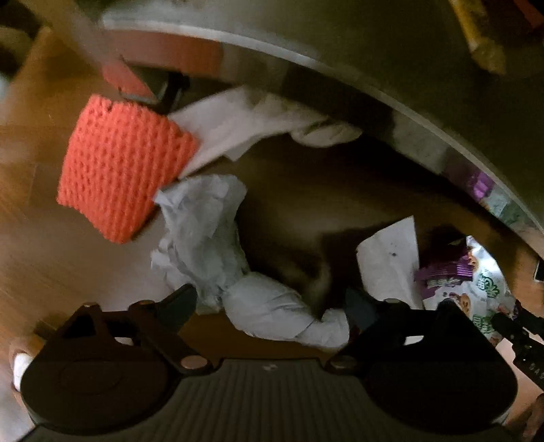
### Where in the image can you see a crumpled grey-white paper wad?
(x=217, y=251)

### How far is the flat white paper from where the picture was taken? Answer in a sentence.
I'd say 6.3 inches.

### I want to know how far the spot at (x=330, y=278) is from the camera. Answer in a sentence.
I'd estimate 7.2 inches.

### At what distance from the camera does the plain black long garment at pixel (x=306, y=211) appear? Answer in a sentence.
The camera can't see the plain black long garment from here.

